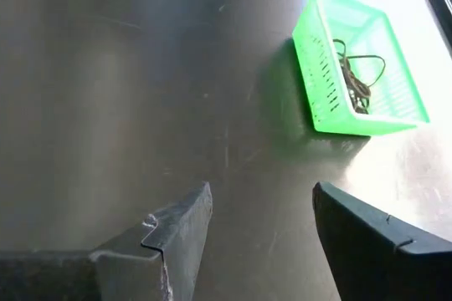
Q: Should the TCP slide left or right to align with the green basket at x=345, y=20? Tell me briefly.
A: right
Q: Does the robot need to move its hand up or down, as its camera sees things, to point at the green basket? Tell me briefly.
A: Needs to go up.
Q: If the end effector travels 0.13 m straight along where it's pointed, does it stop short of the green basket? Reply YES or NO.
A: YES
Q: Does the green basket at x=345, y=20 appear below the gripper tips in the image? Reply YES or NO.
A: NO.
